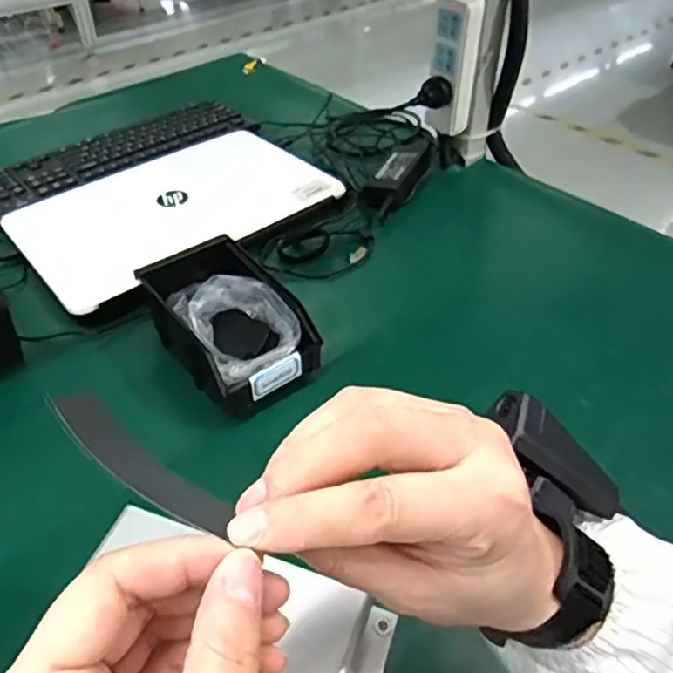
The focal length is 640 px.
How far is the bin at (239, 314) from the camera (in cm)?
61.0
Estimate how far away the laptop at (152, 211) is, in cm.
82.1
